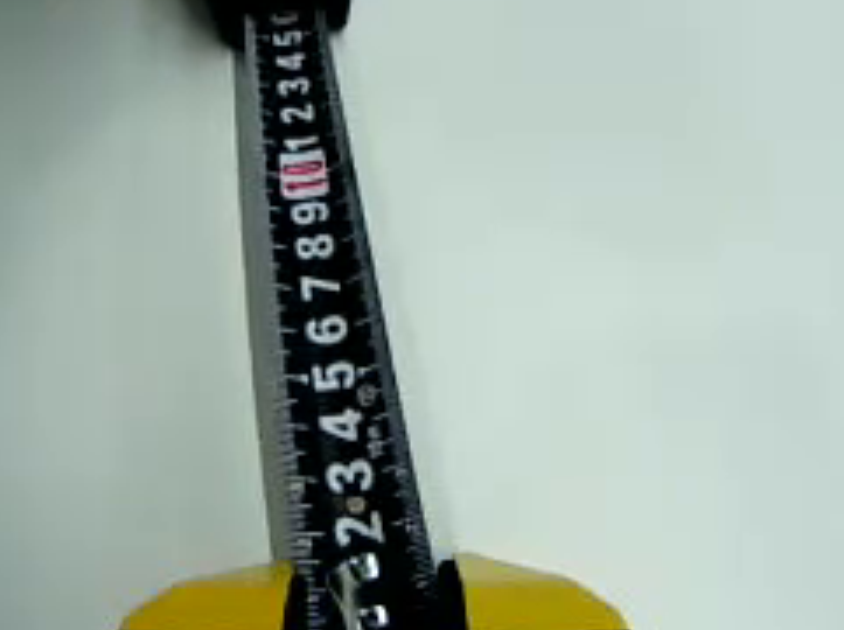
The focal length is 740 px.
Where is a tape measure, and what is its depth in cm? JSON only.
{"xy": [351, 526], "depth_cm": 11.9}
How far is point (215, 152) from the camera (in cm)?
19.2
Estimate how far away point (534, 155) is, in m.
0.186
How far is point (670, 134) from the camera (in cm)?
19.0
